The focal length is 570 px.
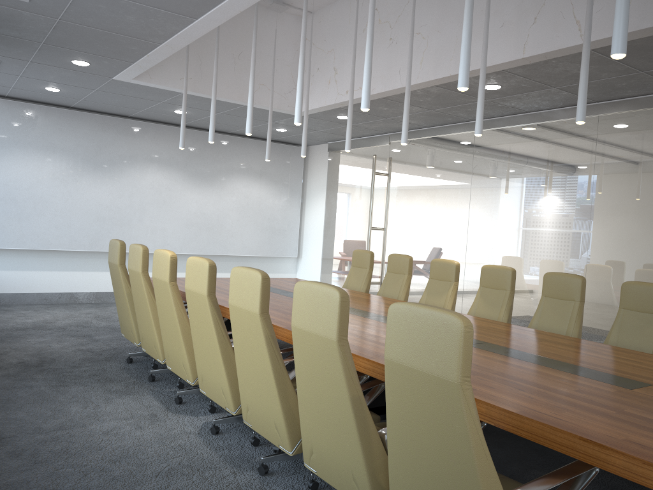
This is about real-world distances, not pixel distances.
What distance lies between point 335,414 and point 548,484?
105 centimetres

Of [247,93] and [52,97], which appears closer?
[247,93]

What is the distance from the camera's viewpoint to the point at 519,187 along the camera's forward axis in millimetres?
8111

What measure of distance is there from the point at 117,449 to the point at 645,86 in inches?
252

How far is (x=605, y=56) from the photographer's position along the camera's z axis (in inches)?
212

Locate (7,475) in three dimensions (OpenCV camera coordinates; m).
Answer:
(-2.01, 1.45, 3.56)

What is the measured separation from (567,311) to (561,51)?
2464 millimetres

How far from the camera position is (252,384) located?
373 cm

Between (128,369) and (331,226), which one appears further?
(331,226)

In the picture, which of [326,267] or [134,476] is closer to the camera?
[134,476]

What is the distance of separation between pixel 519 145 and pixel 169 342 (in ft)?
18.6

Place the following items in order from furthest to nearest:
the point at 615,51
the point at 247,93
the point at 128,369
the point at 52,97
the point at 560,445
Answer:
the point at 52,97, the point at 247,93, the point at 128,369, the point at 615,51, the point at 560,445

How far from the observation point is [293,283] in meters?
7.76

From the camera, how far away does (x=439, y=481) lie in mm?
2330

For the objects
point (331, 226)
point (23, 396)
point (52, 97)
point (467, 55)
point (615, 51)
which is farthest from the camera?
point (331, 226)

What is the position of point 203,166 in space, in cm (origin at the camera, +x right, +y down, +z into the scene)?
(-247, -158, 1136)

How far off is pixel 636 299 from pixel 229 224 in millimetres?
8330

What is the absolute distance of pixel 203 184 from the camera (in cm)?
1138

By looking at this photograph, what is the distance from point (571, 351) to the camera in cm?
423

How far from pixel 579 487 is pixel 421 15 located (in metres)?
5.76

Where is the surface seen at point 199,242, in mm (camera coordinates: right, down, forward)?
(-2556, -45, 11420)

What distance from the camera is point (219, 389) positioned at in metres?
4.27

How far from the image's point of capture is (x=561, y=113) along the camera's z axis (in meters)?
7.58
